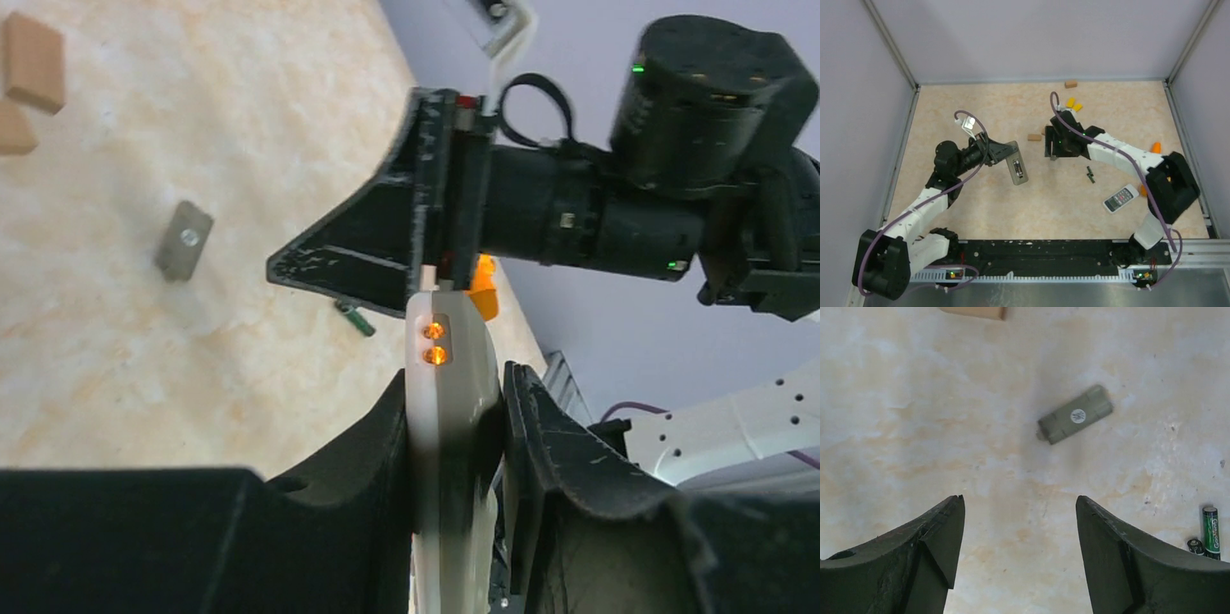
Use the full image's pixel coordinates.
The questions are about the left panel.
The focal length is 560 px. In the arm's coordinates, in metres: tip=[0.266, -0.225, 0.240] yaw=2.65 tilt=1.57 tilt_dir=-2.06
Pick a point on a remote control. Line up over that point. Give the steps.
Remote control: pixel (447, 371)
Going straight down, the gripper lands at: (63, 534)
Gap right in the picture ≈ -0.025 m (as if seen from straight overhead; perspective puts the point's pixel right of the landing spot)
Gap up in the picture ≈ -0.015 m (as if seen from straight overhead; perspective puts the point's pixel above the landing spot)
Picture right, in the arm's axes = (cos(yaw), sin(yaw)) = (cos(2.65), sin(2.65)) = (-0.882, 0.472)
Picture up, in the arm's axes = (-sin(yaw), cos(yaw)) = (-0.472, -0.882)
Move = gap right × picture right + gap up × picture up = -0.025 × (-0.882, 0.472) + (-0.015) × (-0.472, -0.882) = (0.029, 0.001) m
Target = tip + move = (0.266, -0.225) + (0.029, 0.001) = (0.295, -0.224) m
Length of the move = √(0.029² + 0.001²) = 0.029 m
Lined up to begin with (within 0.02 m)? 0.029 ≥ 0.02, so no
